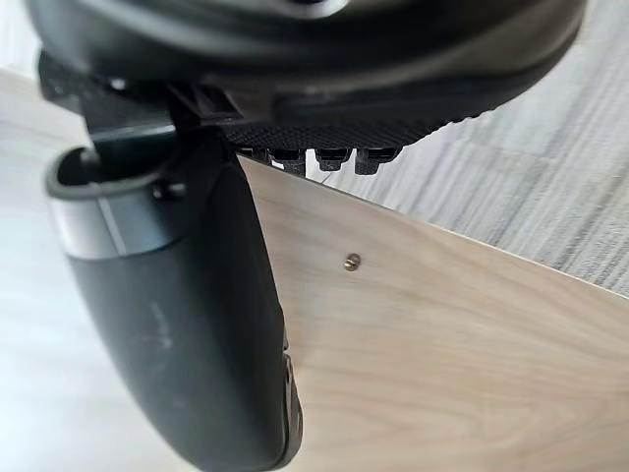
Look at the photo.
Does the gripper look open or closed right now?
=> Hard to tell from this view
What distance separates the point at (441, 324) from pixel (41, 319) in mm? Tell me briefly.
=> Around 168 mm, point to point.
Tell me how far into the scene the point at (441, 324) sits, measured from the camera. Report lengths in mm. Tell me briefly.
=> It's roughly 159 mm from the lens.
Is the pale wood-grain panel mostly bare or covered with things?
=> The visible part of the panel is mostly bare, apart from a small screw-like spot.
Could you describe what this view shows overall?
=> Black gripper parts, with a dark casing across the top and a long rounded piece on the left, hang over a pale wood-grain panel. A small brownish screw-like spot sits on the panel, and a grey streaked surface lies beyond its edge. The left side is bright and blurry.
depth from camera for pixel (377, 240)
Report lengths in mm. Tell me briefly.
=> It's roughly 129 mm from the lens.
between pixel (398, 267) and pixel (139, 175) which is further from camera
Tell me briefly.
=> It's pixel (398, 267).
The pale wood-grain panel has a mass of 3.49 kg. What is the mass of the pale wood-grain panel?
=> 3.49 kg
